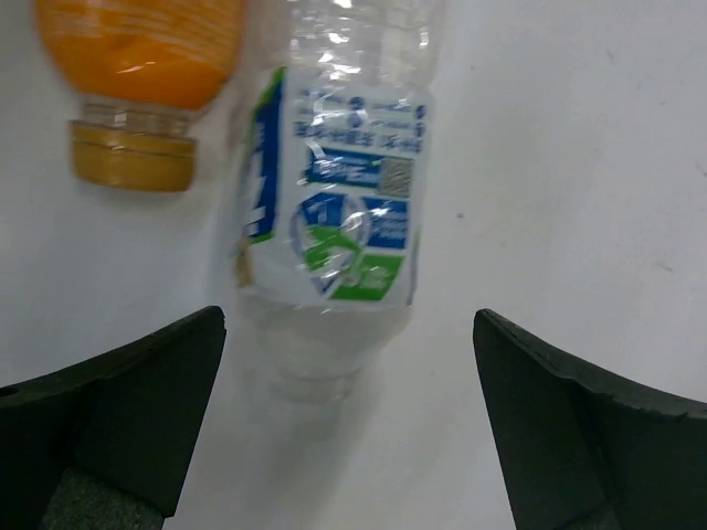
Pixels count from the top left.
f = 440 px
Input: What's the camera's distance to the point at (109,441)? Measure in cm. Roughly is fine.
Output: I'd say 8 cm.
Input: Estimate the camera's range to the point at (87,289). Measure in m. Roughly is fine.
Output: About 0.17 m from the camera.
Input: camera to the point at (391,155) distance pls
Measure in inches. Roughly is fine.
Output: 5 in.
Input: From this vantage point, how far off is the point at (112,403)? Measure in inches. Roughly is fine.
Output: Approximately 3 in.
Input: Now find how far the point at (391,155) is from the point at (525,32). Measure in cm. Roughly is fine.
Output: The distance is about 14 cm.
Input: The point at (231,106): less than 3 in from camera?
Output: nope
